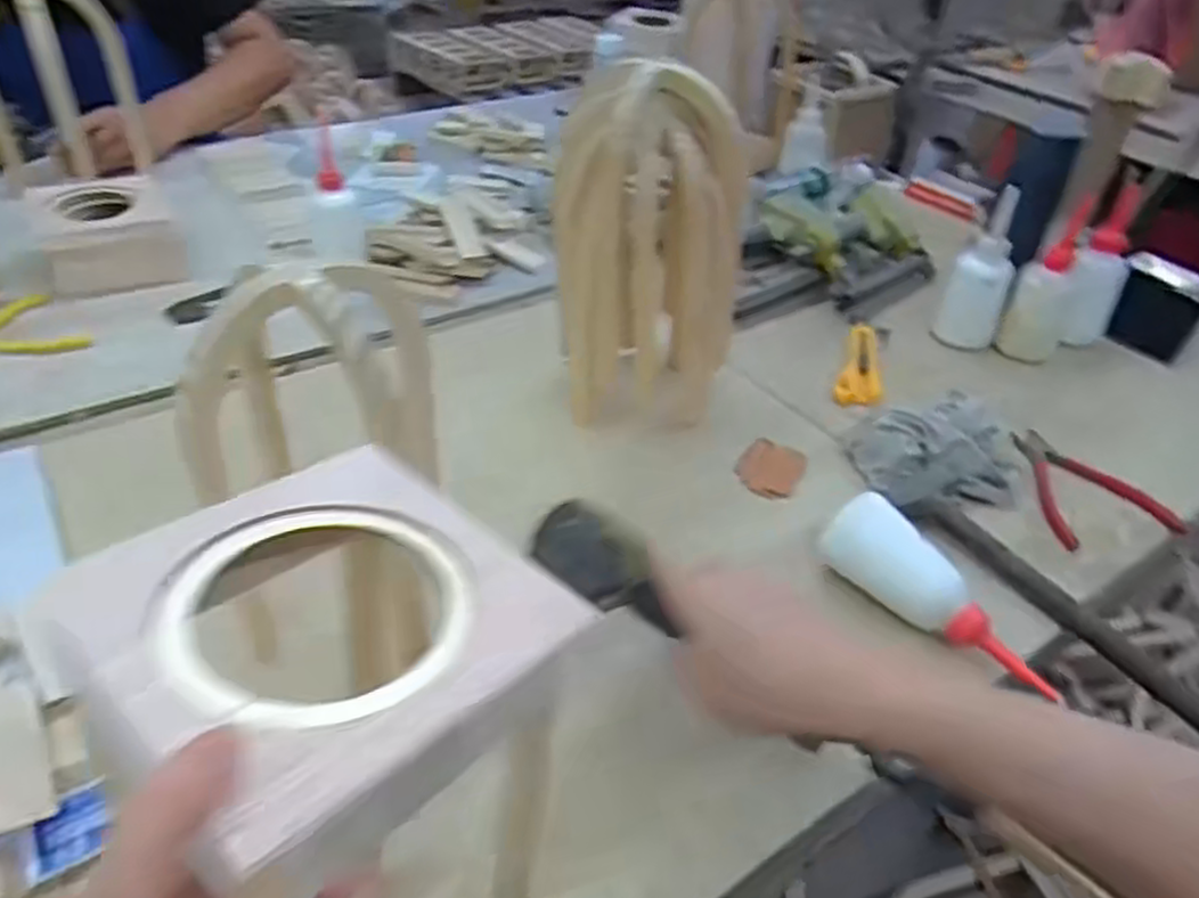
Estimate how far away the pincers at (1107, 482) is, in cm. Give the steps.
Opposite edges: (1010, 433), (1188, 531)
Real size ≈ 17.8 cm
Size in pixels = sqrt((1188 - 1010)^2 + (531 - 433)^2) = 203 px
Focal length ≈ 830 px
Depth = focal length * real size / size in pixels = 830 * 17.8 / 203 = 72.8 cm
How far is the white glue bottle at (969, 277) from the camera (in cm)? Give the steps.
Opposite edges: (1011, 184), (956, 348)
Real size ≈ 18.3 cm
Size in pixels = sqrt((1011 - 956)^2 + (348 - 184)^2) = 173 px
Depth = focal length * real size / size in pixels = 830 * 18.3 / 173 = 87.8 cm
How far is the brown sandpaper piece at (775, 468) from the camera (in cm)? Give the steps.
Opposite edges: (738, 457), (800, 482)
Real size ≈ 5.7 cm
Size in pixels = sqrt((800 - 738)^2 + (482 - 457)^2) = 67 px
Depth = focal length * real size / size in pixels = 830 * 5.7 / 67 = 70.6 cm
